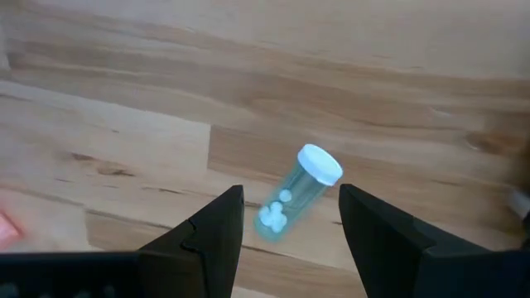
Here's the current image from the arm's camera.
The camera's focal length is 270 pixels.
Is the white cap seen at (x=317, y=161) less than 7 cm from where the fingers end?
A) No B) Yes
B
